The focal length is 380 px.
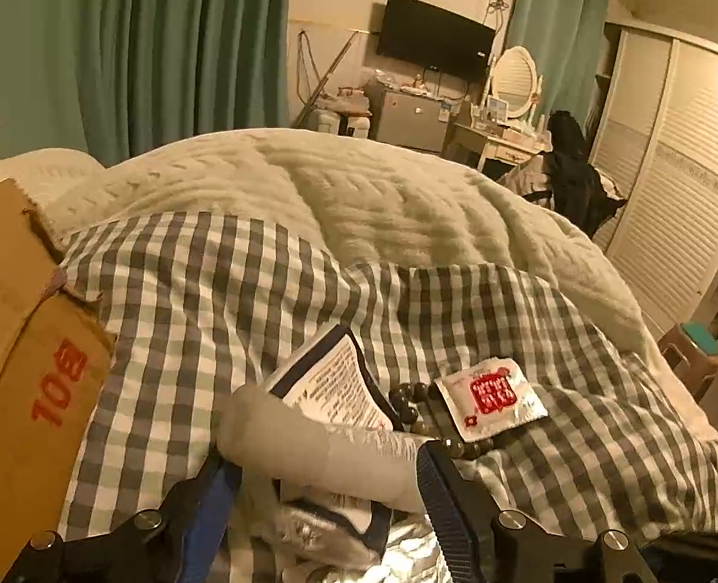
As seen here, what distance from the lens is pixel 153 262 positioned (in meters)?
0.206

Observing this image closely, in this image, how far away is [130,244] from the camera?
21.0 centimetres

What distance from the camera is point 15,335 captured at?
71 mm

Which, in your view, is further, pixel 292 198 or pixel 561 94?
pixel 561 94

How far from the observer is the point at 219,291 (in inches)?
8.76

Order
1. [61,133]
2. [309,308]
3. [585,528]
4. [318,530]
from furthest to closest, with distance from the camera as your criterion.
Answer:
1. [61,133]
2. [309,308]
3. [585,528]
4. [318,530]

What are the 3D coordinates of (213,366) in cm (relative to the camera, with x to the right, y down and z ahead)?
(-7.5, 3.8, 18.1)

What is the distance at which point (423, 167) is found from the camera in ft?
1.202

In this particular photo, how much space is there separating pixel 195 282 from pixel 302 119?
2.045 meters

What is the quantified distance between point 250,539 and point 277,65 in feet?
7.192

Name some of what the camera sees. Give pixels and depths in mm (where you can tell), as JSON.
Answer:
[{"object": "white cylinder roll", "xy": [319, 446]}, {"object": "cream blanket", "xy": [374, 195], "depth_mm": 325}, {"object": "dark bead bracelet", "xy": [411, 403]}, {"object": "stool", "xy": [696, 348]}, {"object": "printed sachet", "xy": [337, 379]}, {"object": "checked cloth", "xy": [221, 287], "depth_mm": 223}]

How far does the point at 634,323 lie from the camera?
1.098ft

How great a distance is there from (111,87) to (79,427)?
2.238 meters

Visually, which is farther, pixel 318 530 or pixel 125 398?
pixel 125 398

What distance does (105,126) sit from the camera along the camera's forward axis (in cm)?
146.1

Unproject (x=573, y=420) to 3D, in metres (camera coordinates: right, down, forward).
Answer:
(0.141, 0.077, 0.205)

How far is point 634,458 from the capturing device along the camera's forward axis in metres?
0.168

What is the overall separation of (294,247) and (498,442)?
0.618 feet
